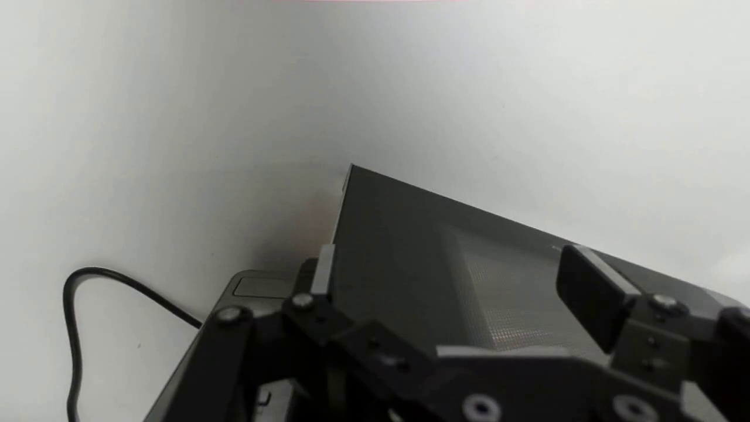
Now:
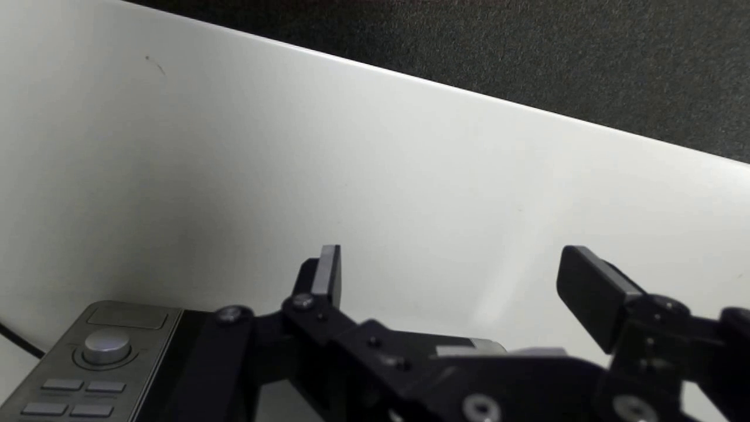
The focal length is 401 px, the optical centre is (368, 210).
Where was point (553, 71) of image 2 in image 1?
out of view
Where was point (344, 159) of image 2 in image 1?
[498, 71]
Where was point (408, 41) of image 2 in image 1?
out of view
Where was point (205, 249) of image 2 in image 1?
[339, 207]
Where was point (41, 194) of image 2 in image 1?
[171, 164]
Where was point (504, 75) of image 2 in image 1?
out of view
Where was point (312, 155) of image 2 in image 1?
[455, 72]
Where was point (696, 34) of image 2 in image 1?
out of view
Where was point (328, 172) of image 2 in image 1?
[477, 92]
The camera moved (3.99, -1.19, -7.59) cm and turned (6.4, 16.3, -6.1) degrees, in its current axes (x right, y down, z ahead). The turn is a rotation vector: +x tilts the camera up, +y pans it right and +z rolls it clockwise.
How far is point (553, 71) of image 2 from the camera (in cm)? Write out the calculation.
Match in image 1: out of view, so can't triangulate
Depth by eye ~ 137.3 cm
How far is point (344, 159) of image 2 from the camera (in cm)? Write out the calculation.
Match in image 1: (498, 71)
Lens distortion: small
Without the rotation = (498, 71) rotated by (-6.4, -16.3, 6.1) degrees = (388, 133)
Disparity in x = 388 - 344 = 44 px
Pixels from centre = 388 - 368 = 20 px
Depth = (focal length * move right - pixels from centre * move ahead) / disparity = (401 * 3.99 - 20 * (-7.59)) / 44 = (1599.99 - (-151.8)) / 44 = 1751.79 / 44 = 39.8 cm
